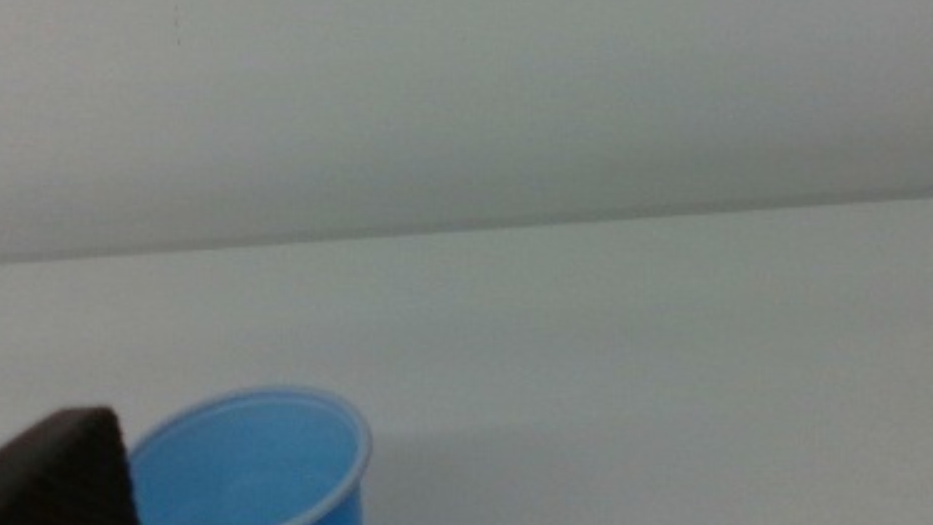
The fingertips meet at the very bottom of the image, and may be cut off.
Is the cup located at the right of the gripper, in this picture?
no
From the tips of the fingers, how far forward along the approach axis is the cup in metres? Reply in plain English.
0.206 m or so.
